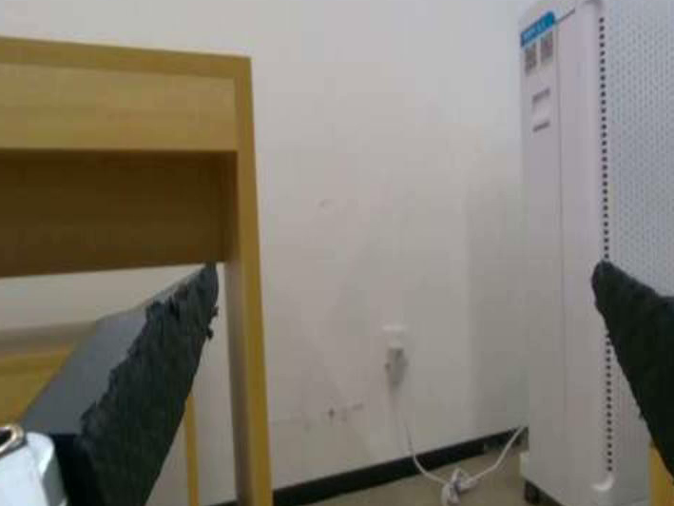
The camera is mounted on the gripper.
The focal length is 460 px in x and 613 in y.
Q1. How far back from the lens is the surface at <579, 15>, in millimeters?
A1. 1028 mm

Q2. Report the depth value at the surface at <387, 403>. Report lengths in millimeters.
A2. 1470 mm

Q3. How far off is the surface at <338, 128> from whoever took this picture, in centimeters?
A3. 146.2 cm

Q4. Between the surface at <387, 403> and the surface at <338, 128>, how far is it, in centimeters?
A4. 67.6 cm

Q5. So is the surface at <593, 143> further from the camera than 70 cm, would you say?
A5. yes

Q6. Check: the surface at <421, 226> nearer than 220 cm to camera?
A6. yes

